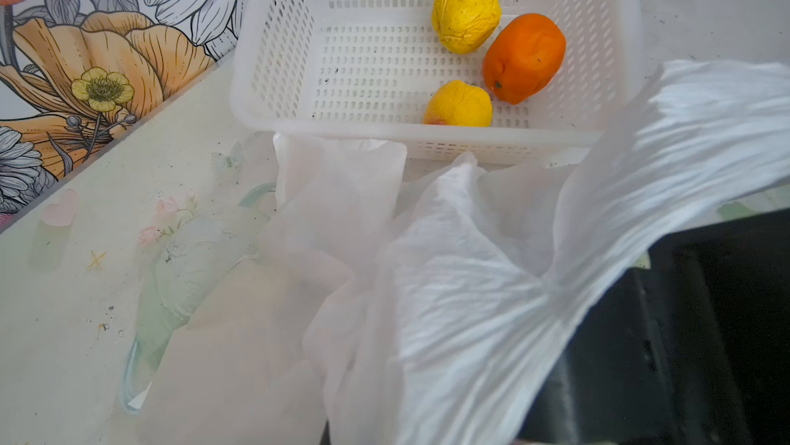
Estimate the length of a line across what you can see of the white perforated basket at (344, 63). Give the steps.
True size ≈ 35.6 cm
Edges: (234, 59), (643, 59)
Size in the image = 643 − 234 = 409 px
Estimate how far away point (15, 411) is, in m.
0.36
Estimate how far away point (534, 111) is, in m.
0.37
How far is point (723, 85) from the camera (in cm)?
7.2
